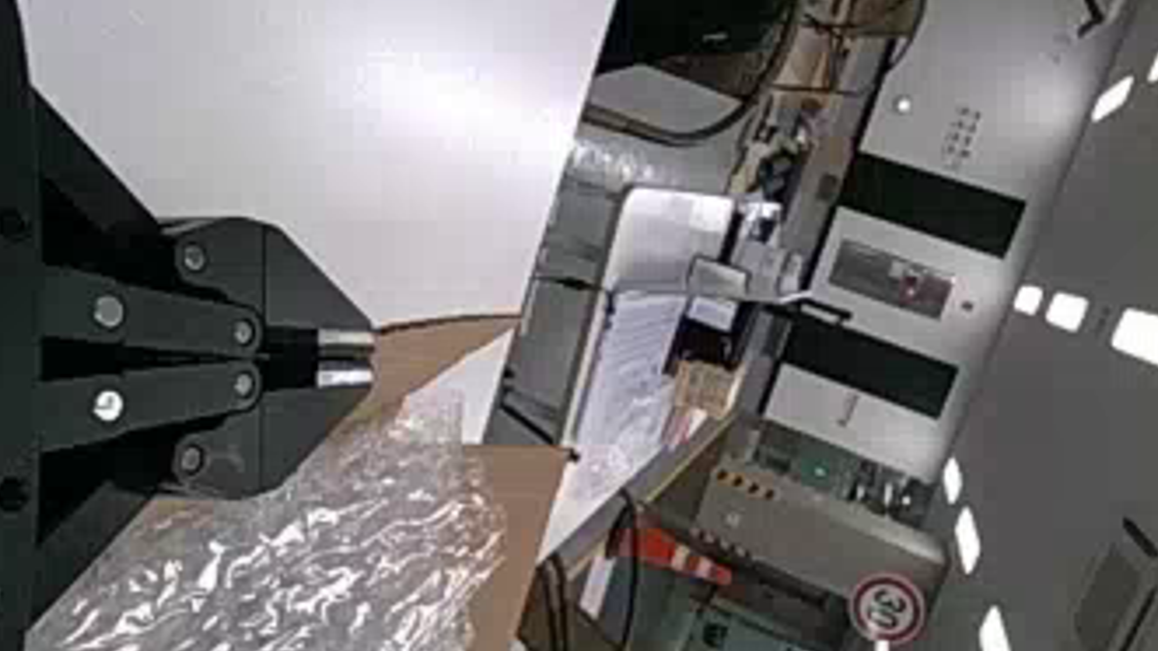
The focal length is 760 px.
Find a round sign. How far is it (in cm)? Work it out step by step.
Location: (890, 614)
Opposite edges: (851, 609), (921, 609)
Size in pixels = 921 - 851 = 70 px
Actual size: about 42.7 cm
Distance from the camera = focal length * actual size / size in pixels = 760 * 42.7 / 70 = 463.6 cm
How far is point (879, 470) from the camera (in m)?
10.229
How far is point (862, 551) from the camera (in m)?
7.940
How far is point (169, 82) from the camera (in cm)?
25.9
